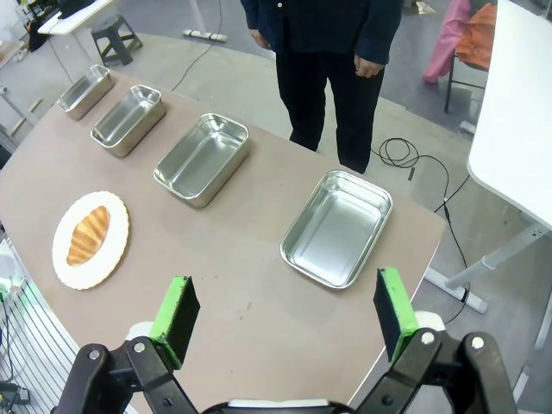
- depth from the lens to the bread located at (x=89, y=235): 55 centimeters
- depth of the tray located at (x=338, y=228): 53 centimeters
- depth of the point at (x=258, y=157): 62 centimeters
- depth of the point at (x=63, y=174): 69 centimeters
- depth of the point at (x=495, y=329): 112 centimeters
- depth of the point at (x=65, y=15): 140 centimeters
